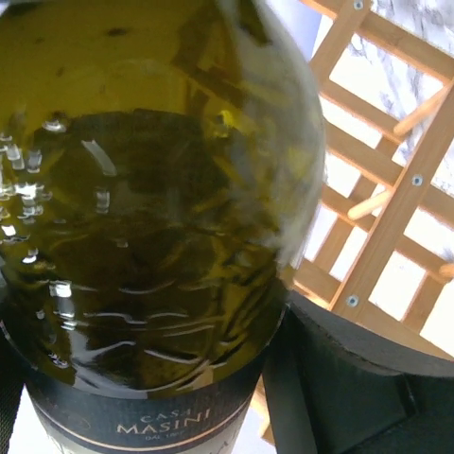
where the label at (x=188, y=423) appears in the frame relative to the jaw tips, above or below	below
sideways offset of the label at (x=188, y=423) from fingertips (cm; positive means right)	+1.2
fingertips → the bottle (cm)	8.9
